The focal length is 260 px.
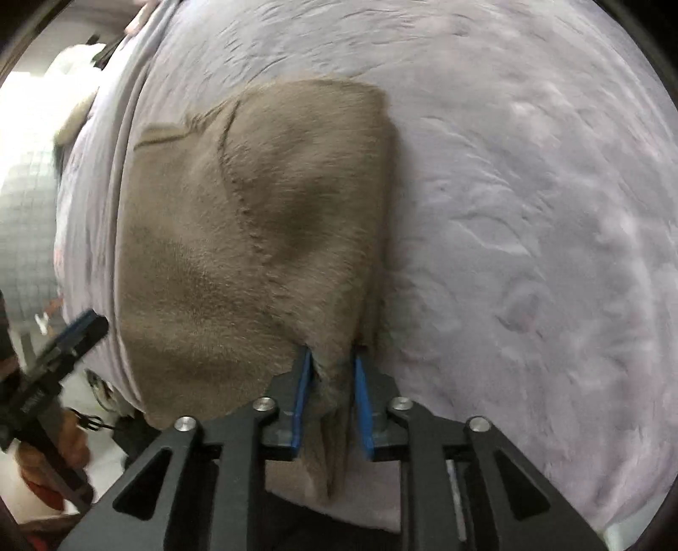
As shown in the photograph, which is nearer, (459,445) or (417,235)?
(459,445)

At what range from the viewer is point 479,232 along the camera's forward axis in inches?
4.47

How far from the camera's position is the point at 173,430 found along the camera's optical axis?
0.06 meters

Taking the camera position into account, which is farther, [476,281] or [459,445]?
[476,281]

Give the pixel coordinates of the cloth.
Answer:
(254,237)

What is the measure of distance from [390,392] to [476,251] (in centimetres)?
8.1

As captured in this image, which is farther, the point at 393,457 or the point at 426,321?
the point at 426,321

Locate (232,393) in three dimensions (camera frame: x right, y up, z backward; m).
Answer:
(-0.058, -0.058, -0.133)

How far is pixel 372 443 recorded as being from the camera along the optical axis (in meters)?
0.07

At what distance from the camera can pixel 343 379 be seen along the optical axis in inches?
4.48

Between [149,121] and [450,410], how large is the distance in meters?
0.48

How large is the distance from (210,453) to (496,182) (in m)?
0.17

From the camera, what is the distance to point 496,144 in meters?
0.10

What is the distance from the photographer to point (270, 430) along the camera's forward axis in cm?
7.1

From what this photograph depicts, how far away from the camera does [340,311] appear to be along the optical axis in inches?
4.45

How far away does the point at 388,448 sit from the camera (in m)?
0.07

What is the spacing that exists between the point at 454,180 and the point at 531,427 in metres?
0.14

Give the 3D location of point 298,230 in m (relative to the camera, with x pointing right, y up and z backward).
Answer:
(-0.017, 0.029, -0.122)
